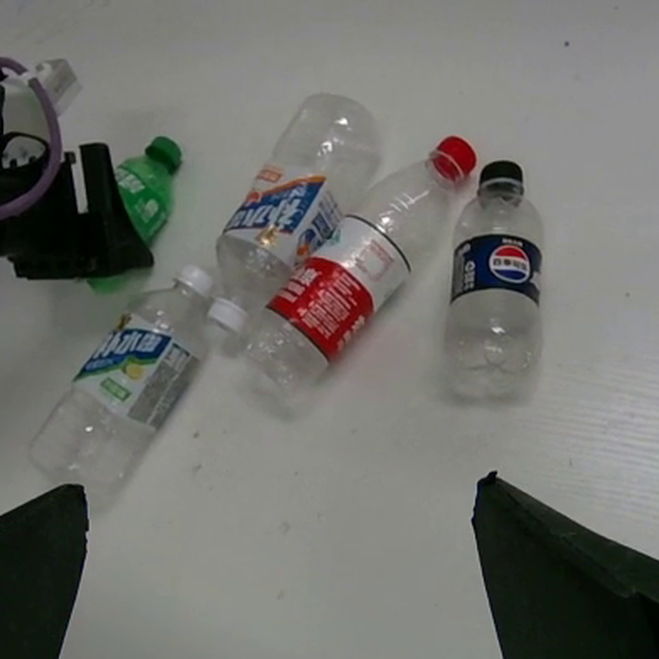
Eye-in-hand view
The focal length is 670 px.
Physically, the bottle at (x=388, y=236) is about 8.7 inches in length.
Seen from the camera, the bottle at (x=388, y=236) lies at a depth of 17.8 inches.
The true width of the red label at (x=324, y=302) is 2.2 inches.
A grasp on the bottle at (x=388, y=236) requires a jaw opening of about 2.2 inches.
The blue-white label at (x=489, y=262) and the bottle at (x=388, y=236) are 2.9 inches apart.
